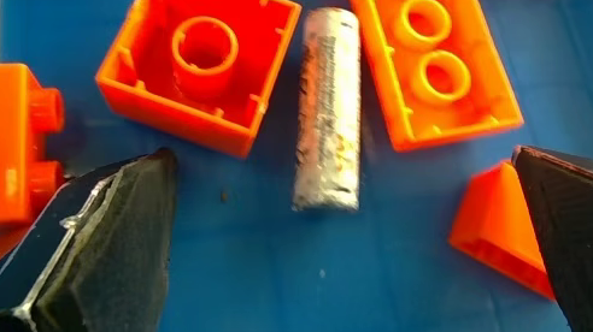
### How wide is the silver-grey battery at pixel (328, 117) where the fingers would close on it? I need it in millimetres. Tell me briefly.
The breadth of the silver-grey battery at pixel (328, 117) is about 13 millimetres.

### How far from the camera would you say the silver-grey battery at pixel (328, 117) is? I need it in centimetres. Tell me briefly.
The distance from the camera to the silver-grey battery at pixel (328, 117) is 10.3 centimetres.

